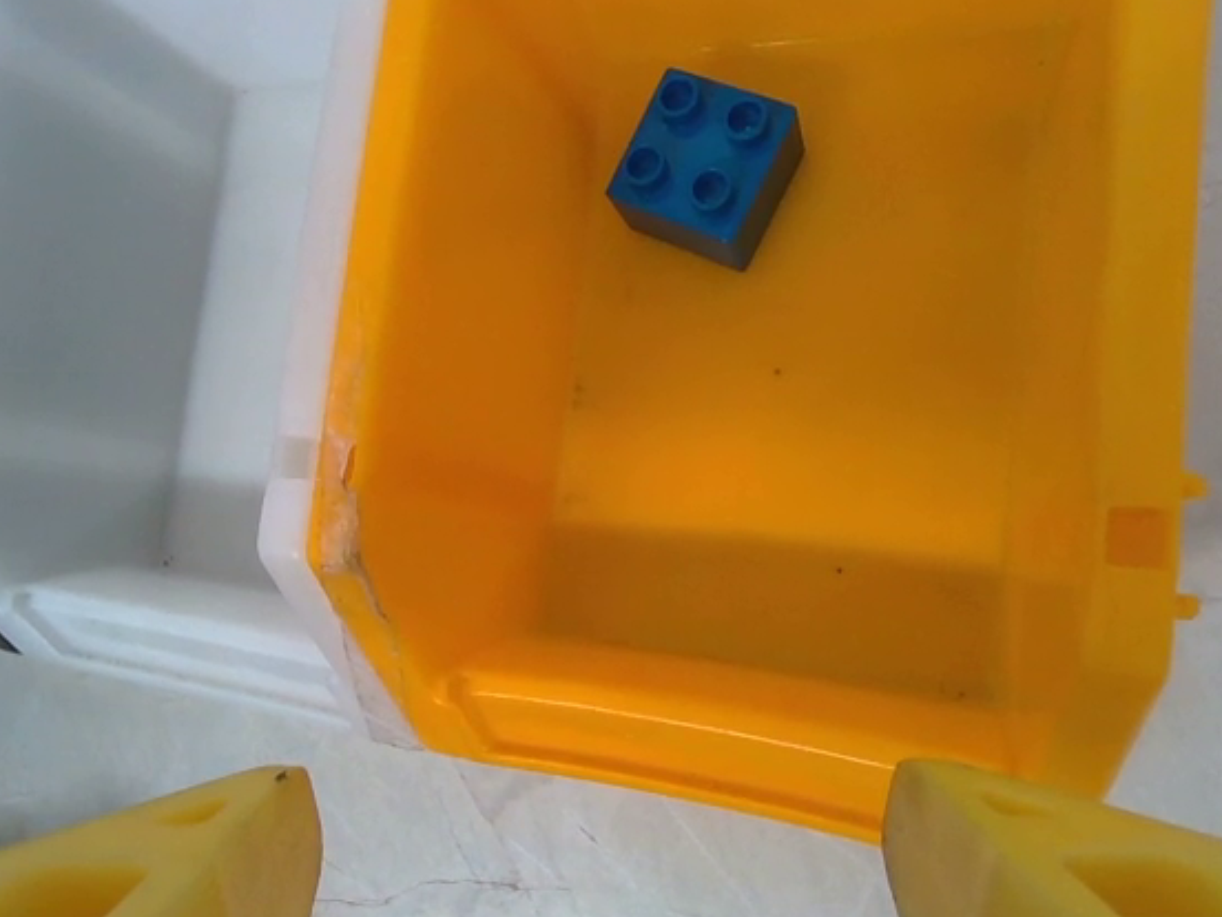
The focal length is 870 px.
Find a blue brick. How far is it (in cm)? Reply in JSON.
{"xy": [705, 165], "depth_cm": 18.5}
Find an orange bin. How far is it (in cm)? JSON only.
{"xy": [727, 703], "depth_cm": 15.1}
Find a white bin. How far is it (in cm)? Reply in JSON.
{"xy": [87, 324], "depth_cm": 22.1}
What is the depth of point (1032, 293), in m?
0.174
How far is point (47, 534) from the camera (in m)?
0.214
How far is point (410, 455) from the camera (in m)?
0.148
